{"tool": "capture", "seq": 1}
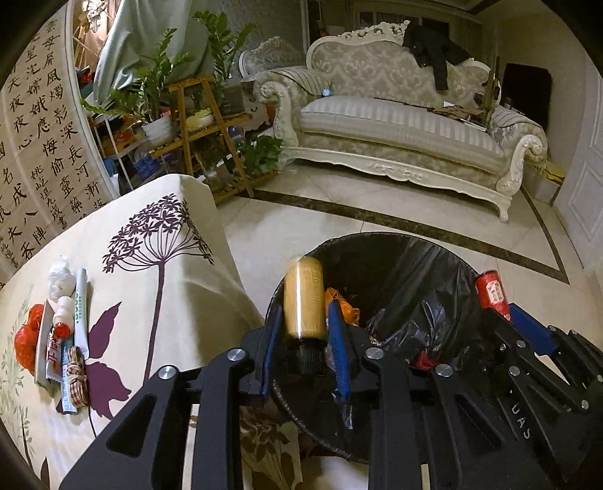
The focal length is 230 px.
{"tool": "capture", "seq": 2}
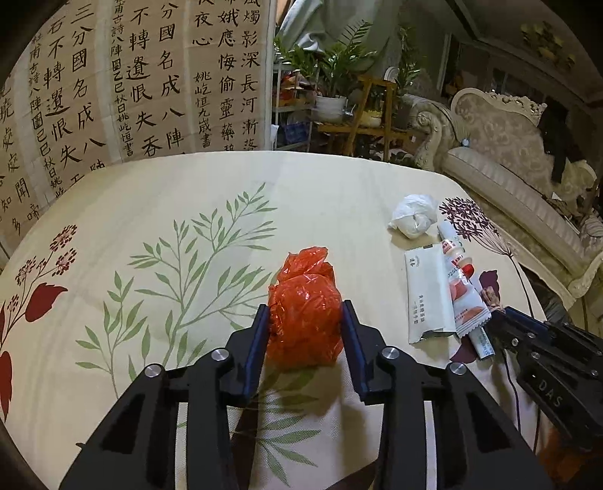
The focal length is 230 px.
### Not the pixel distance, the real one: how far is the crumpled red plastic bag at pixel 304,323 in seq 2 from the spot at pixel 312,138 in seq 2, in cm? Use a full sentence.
The 3D distance between the crumpled red plastic bag at pixel 304,323 in seq 2 and the spot at pixel 312,138 in seq 2 comes to 148.1 centimetres.

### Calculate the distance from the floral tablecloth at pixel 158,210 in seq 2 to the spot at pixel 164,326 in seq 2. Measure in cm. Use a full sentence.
The distance separating the floral tablecloth at pixel 158,210 in seq 2 and the spot at pixel 164,326 in seq 2 is roughly 15.3 centimetres.

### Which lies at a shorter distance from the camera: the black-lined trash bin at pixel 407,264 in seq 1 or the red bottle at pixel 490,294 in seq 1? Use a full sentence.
Between the black-lined trash bin at pixel 407,264 in seq 1 and the red bottle at pixel 490,294 in seq 1, the lens is nearest to the red bottle.

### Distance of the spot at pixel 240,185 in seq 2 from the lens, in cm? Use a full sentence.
The spot at pixel 240,185 in seq 2 has a depth from the camera of 26.7 centimetres.

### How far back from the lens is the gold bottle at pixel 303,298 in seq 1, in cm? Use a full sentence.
The gold bottle at pixel 303,298 in seq 1 lies at roughly 11.2 centimetres from the camera.

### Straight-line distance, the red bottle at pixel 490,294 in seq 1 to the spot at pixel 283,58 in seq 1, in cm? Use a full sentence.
The straight-line distance between the red bottle at pixel 490,294 in seq 1 and the spot at pixel 283,58 in seq 1 is 368.0 centimetres.

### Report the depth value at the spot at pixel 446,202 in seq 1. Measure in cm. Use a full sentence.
The estimated depth of the spot at pixel 446,202 in seq 1 from the camera is 124.8 centimetres.

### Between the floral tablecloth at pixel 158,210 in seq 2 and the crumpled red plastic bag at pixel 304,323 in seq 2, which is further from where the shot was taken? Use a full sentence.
Between the crumpled red plastic bag at pixel 304,323 in seq 2 and the floral tablecloth at pixel 158,210 in seq 2, the object deeper in the scene is the floral tablecloth.

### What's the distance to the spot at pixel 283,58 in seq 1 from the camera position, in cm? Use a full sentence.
Looking through the camera, the spot at pixel 283,58 in seq 1 is about 243.9 centimetres away.

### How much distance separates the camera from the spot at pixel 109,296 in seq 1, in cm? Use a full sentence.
The spot at pixel 109,296 in seq 1 appears at a camera distance of 15.4 centimetres.

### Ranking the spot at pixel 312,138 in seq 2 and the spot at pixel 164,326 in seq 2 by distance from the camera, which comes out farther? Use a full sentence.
Comparing the spot at pixel 164,326 in seq 2 and the spot at pixel 312,138 in seq 2, the more distant object is the spot at pixel 312,138 in seq 2.

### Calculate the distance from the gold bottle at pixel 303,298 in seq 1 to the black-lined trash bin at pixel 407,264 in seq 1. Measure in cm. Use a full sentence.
The actual distance between the gold bottle at pixel 303,298 in seq 1 and the black-lined trash bin at pixel 407,264 in seq 1 is close to 23.2 centimetres.

